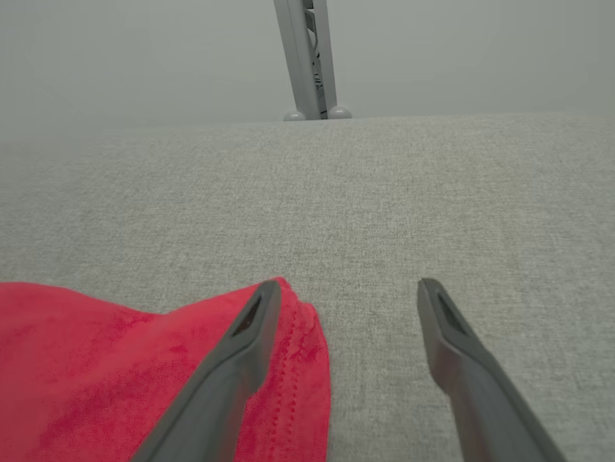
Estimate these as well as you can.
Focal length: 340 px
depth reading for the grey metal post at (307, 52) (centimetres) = 52.1
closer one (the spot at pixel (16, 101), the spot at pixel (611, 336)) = spot at pixel (611, 336)
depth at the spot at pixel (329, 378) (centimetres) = 11.6
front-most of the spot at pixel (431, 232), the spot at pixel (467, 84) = spot at pixel (431, 232)
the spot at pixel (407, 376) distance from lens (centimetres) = 11.2
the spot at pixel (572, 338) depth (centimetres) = 11.3
